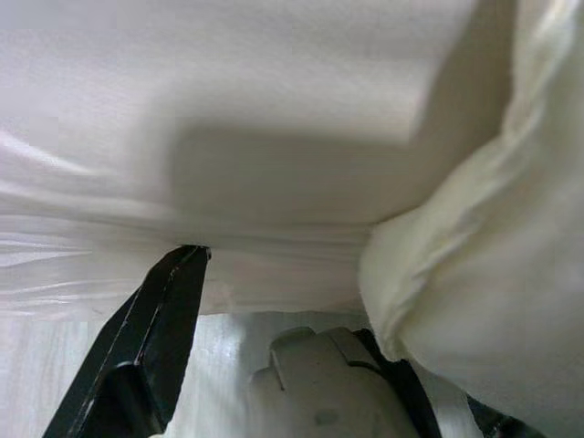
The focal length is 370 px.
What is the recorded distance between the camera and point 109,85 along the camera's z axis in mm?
62

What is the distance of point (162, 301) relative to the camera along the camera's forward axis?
0.08 m

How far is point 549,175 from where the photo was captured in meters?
0.07

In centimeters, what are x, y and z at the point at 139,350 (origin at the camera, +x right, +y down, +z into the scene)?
(-3.0, 2.6, 7.1)

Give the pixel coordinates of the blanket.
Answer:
[475,265]

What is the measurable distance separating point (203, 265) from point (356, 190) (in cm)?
4.8

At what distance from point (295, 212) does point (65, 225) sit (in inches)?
2.45

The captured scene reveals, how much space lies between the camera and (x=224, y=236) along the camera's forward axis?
98 millimetres

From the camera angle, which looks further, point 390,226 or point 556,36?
point 390,226

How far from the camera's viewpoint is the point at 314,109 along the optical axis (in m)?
0.06

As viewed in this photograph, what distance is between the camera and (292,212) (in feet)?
0.27

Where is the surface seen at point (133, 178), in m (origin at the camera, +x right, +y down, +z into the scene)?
(-0.033, -0.007, 0.076)

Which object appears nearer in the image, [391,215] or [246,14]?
[246,14]

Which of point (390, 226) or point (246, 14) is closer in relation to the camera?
point (246, 14)

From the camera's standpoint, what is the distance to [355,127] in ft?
0.21

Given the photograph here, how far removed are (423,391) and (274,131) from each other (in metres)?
0.14

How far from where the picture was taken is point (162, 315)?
3.10 inches
